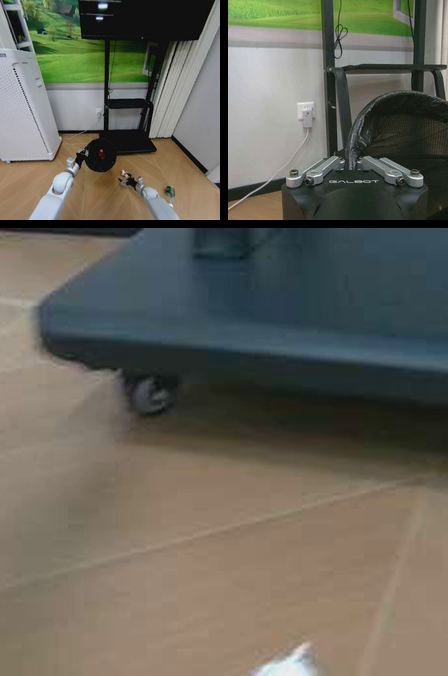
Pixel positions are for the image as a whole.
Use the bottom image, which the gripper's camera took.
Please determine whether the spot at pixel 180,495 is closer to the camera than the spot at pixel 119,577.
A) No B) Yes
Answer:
A) No
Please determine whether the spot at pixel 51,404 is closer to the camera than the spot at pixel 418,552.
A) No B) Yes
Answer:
A) No
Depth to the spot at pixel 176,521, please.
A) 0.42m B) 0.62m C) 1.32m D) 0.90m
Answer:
A) 0.42m
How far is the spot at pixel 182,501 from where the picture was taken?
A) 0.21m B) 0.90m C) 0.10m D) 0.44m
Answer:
D) 0.44m
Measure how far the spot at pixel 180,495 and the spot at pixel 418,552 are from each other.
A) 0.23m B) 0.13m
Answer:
B) 0.13m
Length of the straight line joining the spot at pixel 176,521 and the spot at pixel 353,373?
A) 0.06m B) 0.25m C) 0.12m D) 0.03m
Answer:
C) 0.12m
